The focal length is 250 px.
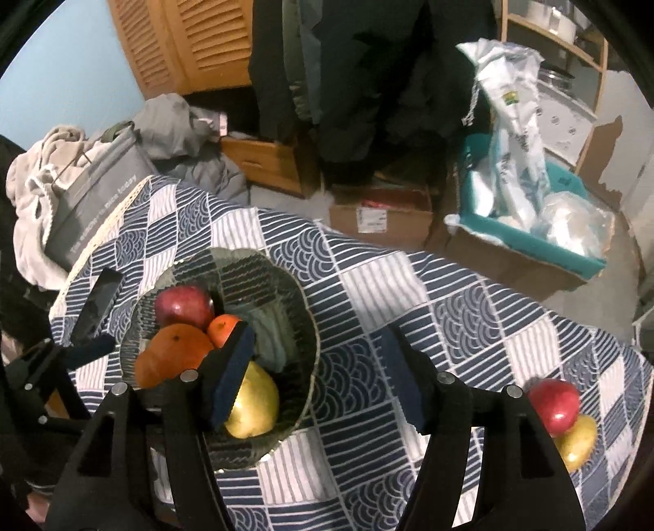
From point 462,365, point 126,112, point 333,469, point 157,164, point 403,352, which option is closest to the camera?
point 403,352

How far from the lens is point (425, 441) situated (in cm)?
17.7

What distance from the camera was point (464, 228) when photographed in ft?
1.181

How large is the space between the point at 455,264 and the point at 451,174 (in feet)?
1.028

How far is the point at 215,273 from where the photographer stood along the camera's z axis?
313 millimetres

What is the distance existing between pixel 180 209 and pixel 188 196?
0.027 metres

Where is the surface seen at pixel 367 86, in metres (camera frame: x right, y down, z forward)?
(0.086, -0.300, 0.343)

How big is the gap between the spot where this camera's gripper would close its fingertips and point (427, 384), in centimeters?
6.8

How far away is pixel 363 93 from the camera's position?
35.4 cm

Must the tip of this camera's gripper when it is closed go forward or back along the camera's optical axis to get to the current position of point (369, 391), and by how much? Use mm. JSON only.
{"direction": "forward", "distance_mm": 68}

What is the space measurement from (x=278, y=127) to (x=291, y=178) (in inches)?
11.02

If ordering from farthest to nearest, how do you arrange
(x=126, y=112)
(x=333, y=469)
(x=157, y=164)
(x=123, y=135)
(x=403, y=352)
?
(x=126, y=112)
(x=157, y=164)
(x=123, y=135)
(x=333, y=469)
(x=403, y=352)

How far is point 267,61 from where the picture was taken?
1.272ft

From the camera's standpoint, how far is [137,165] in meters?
0.432

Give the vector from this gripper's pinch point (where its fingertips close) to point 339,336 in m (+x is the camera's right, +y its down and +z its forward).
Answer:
(0.021, 0.036, 0.115)

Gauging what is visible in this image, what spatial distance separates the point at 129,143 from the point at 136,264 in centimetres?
28.9

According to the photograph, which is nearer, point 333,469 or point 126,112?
point 333,469

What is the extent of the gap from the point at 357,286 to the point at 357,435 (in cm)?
14.8

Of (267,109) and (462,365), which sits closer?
(462,365)

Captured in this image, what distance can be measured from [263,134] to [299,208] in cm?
33.7

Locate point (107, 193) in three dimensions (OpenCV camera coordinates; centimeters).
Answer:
(-45.3, -15.3, 39.1)

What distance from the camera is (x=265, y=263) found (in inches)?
11.40

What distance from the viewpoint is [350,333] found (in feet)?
0.793

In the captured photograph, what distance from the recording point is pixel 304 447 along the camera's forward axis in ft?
0.599

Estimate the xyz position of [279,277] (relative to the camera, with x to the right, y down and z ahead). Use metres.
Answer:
(-0.040, 0.014, 0.269)

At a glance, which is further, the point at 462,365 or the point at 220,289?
the point at 220,289

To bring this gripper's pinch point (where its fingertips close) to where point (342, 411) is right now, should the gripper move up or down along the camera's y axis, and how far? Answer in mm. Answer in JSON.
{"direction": "down", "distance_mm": 93}
